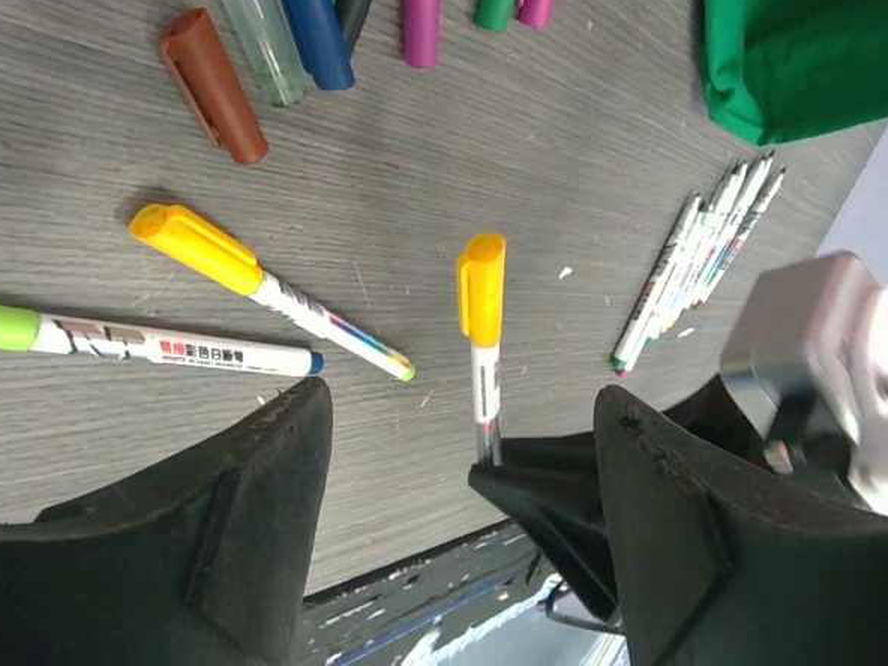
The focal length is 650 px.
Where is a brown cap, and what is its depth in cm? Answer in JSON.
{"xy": [194, 54], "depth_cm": 15.8}
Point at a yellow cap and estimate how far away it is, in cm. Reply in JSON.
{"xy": [168, 227], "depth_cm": 17.5}
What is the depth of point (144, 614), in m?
0.063
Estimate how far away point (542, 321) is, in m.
0.366
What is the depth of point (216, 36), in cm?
16.2
